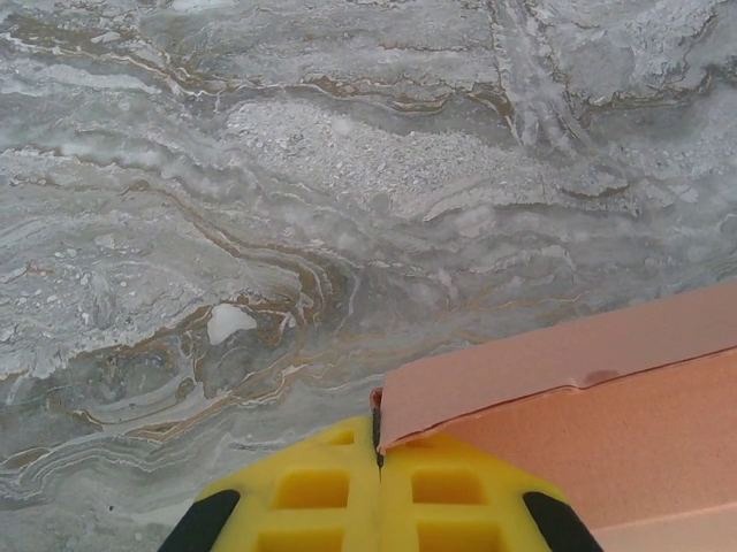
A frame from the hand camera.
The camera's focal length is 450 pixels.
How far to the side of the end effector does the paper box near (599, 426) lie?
right 3.9 centimetres
